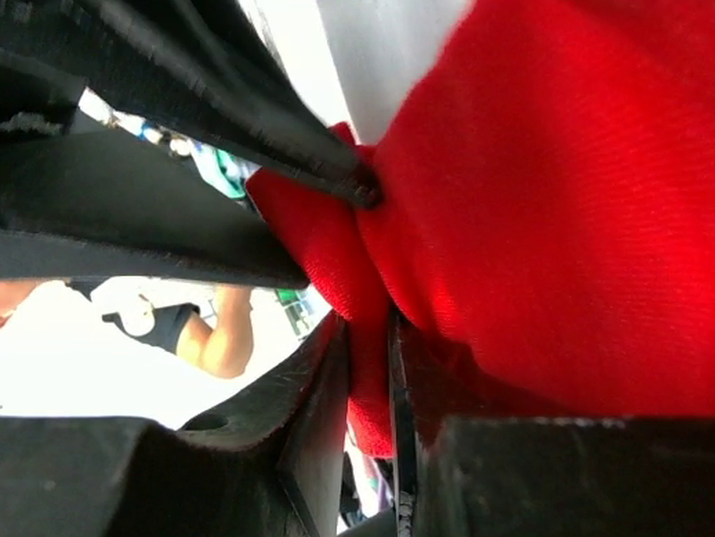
distance between the point at (x=497, y=251) and the point at (x=394, y=44) (centimeters) = 4.8
the point at (x=394, y=44) depth (centimeters) = 10.7
nearer to lens (the point at (x=291, y=530) / the point at (x=91, y=131)) = point at (x=291, y=530)
distance from camera to the point at (x=497, y=251) (centimeters) = 9.2
nearest pick (the point at (x=184, y=181), the point at (x=61, y=32)) = point at (x=61, y=32)
Euclidean distance the point at (x=645, y=305) to the point at (x=91, y=131) (centimeters) = 13.3
sensor-to-point at (x=645, y=305) distance (centimeters) = 6.4
